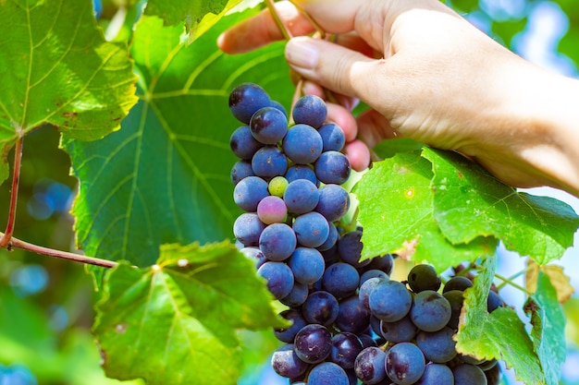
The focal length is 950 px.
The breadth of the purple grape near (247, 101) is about 17 mm.
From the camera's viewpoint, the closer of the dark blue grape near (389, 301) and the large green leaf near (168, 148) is the dark blue grape.
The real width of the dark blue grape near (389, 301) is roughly 16 mm.
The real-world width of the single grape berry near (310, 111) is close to 14 mm.
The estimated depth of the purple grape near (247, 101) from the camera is 402 mm.
